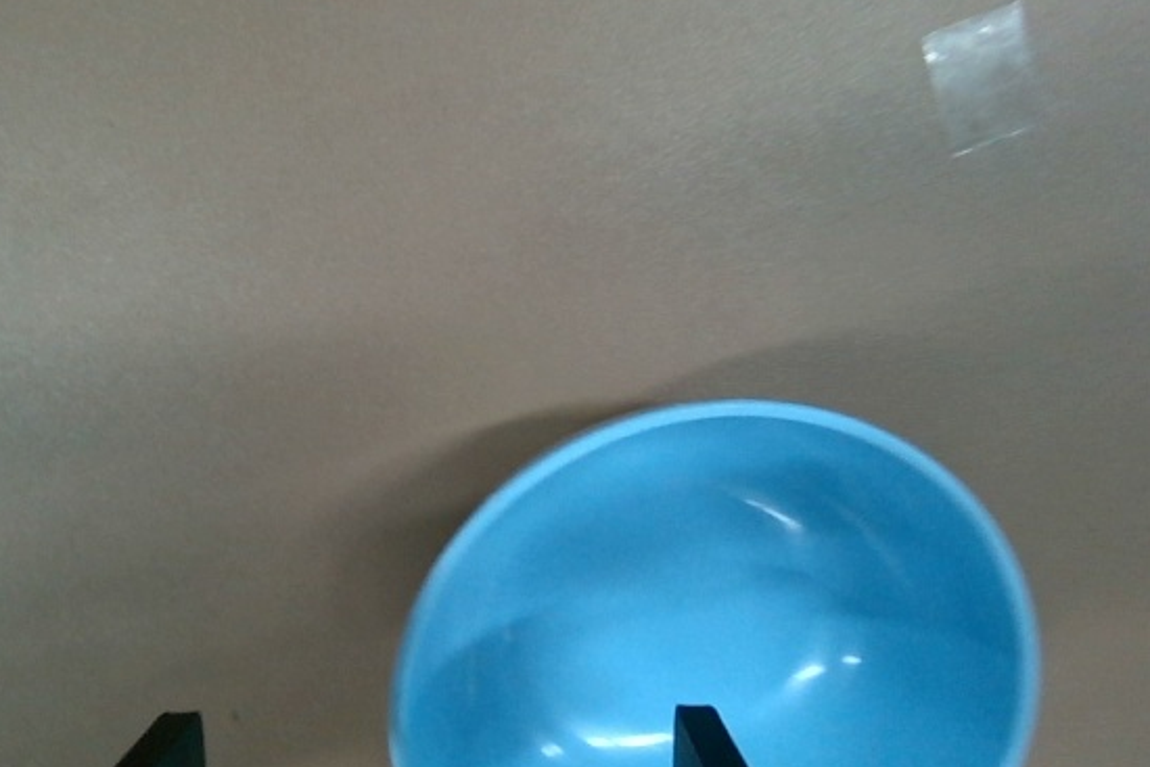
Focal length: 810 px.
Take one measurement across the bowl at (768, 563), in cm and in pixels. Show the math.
Real span ≈ 13.2 cm
Opposite edges: (391, 699), (1030, 602)
Span in pixels = √((1030 − 391)² + (699 − 602)²) = 646 px
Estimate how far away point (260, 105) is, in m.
0.19
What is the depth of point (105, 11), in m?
0.18
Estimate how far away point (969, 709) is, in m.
0.18
